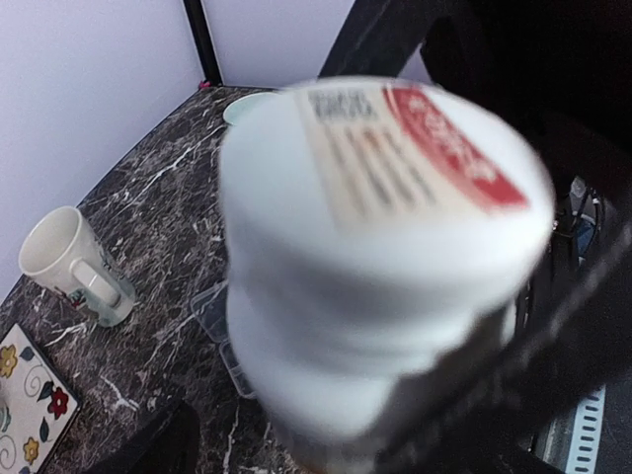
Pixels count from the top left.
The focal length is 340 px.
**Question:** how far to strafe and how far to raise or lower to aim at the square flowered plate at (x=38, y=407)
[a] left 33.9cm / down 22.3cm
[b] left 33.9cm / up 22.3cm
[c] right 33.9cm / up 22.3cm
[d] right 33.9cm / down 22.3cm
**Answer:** [a]

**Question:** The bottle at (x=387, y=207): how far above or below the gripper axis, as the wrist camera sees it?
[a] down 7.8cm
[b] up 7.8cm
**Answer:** [b]

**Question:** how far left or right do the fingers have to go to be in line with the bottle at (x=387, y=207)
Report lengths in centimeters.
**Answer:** Right 0.4cm.

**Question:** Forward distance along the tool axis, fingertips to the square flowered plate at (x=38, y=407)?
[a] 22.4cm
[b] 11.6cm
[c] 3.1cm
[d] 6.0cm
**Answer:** [b]

